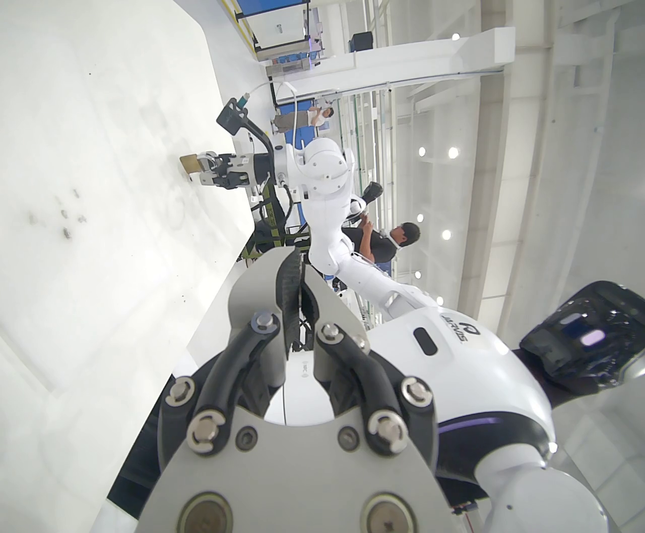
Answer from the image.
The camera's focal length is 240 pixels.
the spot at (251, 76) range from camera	152.6 in.
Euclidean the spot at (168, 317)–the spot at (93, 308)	4.8 in.
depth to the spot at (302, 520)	1.8 in.
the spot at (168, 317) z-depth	14.0 in.
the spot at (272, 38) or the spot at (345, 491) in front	The spot at (345, 491).
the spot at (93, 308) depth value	9.4 in.
